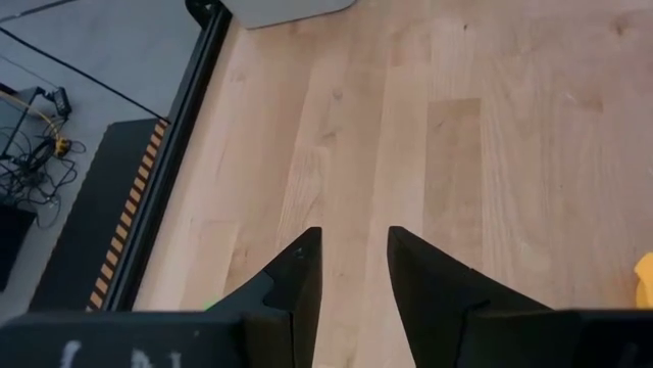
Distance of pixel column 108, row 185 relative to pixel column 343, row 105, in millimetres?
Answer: approximately 1825 millimetres
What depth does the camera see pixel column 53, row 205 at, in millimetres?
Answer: approximately 1871 millimetres
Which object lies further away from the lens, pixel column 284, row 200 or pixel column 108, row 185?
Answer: pixel column 108, row 185
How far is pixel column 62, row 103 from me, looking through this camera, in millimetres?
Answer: approximately 2196 millimetres
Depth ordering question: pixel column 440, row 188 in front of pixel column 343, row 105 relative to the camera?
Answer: yes
